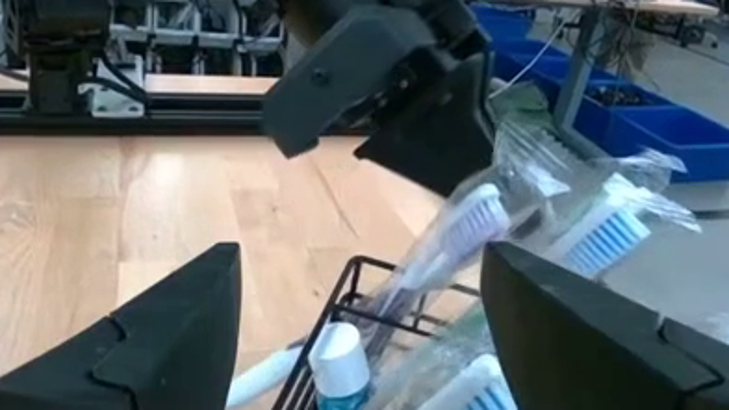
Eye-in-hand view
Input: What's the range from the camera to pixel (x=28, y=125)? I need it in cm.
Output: 54.0 cm or so.
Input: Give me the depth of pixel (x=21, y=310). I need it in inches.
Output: About 14.0 in from the camera.
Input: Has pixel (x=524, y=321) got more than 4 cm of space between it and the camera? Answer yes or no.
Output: yes
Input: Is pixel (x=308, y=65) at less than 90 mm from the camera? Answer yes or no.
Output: no
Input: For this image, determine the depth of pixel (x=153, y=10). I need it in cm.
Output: Close to 199.4 cm.
